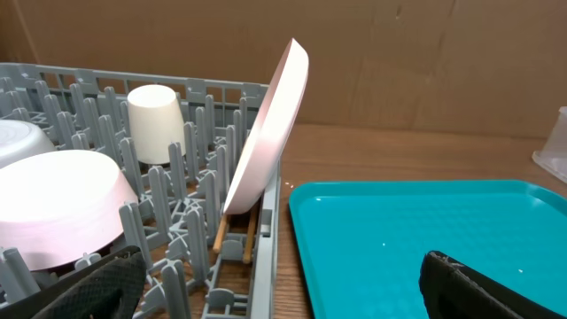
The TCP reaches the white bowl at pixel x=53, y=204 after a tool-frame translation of 16.9 cm to the left, 4.9 cm down and 10.3 cm forward.
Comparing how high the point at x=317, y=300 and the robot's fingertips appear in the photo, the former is lower.
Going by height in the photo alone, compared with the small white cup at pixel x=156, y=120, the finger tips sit lower.
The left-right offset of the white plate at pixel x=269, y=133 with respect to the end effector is 1.0 cm to the left.
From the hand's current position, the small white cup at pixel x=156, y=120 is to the left.
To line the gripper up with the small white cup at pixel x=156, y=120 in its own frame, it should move 15.6 cm to the left and 3.7 cm down.
